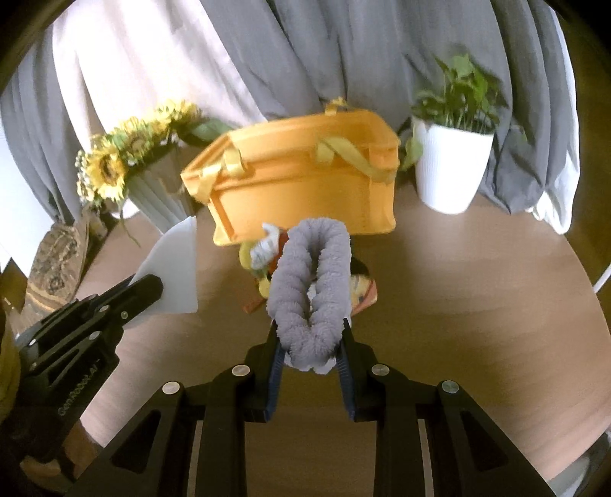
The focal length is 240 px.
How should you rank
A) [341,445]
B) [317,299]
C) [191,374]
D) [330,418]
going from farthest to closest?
[191,374] → [330,418] → [341,445] → [317,299]

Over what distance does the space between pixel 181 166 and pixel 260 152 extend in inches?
6.18

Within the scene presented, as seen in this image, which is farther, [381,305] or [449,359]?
[381,305]

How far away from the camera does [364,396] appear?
0.222 feet

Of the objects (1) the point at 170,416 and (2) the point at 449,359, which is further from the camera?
(2) the point at 449,359

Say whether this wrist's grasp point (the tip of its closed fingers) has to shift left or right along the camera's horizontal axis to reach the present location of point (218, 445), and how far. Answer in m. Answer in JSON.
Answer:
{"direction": "left", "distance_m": 0.025}

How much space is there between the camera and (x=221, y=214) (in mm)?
323

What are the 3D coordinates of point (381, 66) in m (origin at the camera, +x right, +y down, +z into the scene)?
(0.119, -0.321, 0.272)

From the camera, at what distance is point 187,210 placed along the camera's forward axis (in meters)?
0.435

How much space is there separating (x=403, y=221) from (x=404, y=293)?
0.445ft

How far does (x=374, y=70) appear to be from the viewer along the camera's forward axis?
28.0 centimetres

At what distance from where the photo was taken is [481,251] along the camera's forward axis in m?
0.282

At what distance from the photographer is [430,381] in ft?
0.622

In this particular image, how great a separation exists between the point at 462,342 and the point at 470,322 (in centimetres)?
3.0

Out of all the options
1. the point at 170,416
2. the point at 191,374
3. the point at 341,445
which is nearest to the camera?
the point at 170,416

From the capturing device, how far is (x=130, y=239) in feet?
1.558

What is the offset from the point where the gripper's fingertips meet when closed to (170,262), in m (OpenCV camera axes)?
(-0.097, -0.036, 0.013)

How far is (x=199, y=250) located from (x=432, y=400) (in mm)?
403

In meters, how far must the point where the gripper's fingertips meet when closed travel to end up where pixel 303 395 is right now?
0.120

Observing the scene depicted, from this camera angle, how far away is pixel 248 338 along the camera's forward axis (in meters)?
0.256

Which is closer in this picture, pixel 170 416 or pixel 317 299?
pixel 170 416

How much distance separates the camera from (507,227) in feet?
0.993

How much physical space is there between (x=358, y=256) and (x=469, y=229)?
0.197 metres

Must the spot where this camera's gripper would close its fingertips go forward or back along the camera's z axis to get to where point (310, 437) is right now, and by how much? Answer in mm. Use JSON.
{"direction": "forward", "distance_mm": 45}

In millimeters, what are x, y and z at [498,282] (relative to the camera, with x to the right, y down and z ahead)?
(258, 28, 243)

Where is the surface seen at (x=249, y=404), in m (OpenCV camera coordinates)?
(-0.020, 0.047, 0.065)

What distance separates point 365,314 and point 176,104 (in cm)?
45.7
